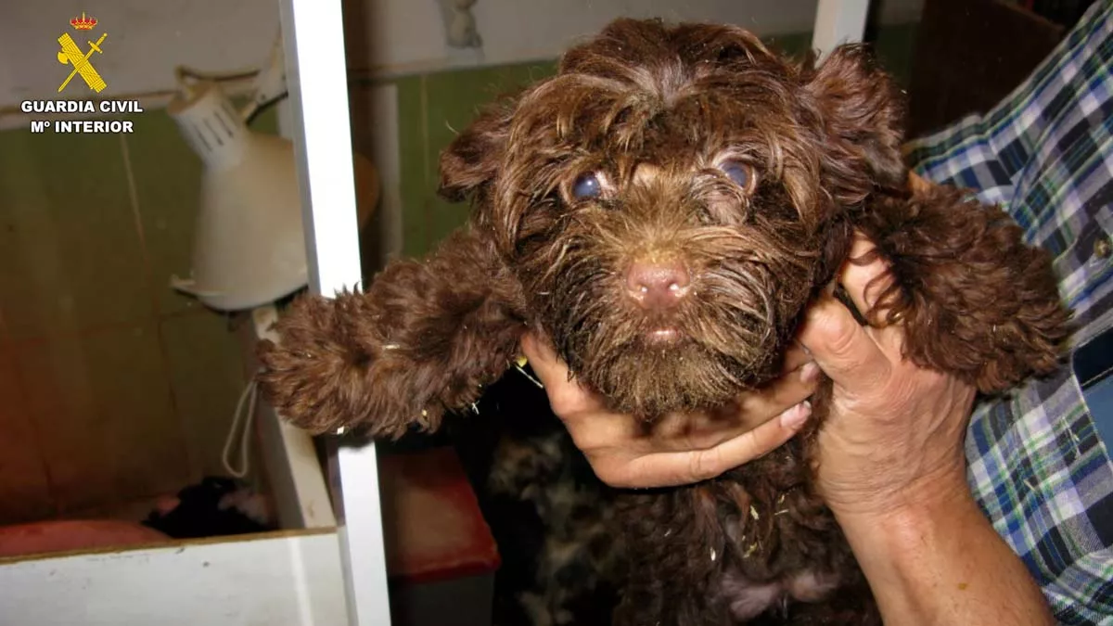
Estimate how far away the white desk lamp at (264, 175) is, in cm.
63.3
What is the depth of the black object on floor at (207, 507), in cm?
83.2
